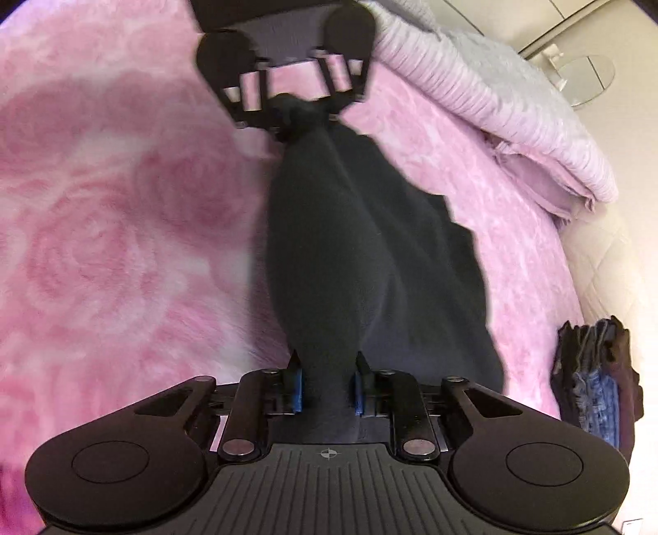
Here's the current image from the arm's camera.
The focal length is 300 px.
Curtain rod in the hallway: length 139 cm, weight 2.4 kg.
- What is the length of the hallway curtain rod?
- The hallway curtain rod is 139 cm long.
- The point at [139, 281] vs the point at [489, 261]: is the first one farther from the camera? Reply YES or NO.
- NO.
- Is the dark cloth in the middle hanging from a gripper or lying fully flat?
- It is partly lifted and bunched up by the grippers, not lying fully flat.
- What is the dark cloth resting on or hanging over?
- It is over the pink rose-patterned bedding.
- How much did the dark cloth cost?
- Can't tell from the photo.
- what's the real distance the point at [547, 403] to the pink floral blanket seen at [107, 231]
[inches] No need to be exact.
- 26 inches
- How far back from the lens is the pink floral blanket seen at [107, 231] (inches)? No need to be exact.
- Somewhere near 6 inches.
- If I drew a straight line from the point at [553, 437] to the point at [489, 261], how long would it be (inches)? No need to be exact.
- ~16 inches
